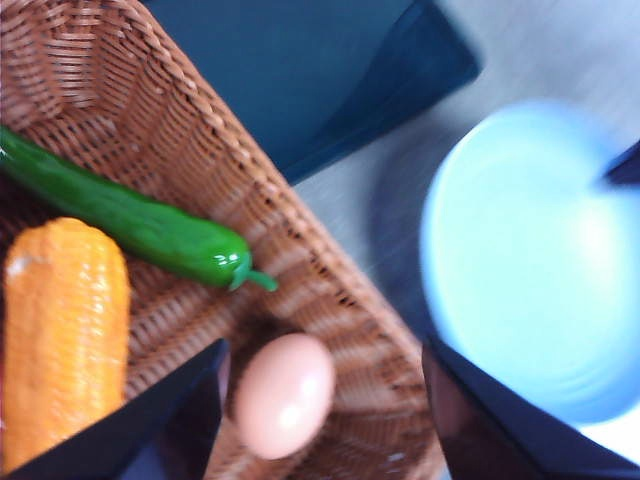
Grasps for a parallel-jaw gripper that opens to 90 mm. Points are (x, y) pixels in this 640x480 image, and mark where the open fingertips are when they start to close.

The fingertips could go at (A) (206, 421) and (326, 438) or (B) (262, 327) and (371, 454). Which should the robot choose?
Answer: A

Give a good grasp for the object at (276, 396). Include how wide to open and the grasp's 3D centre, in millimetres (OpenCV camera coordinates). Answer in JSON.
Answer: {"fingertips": [[209, 391], [336, 395]], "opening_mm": 67, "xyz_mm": [-29, 80, 235]}

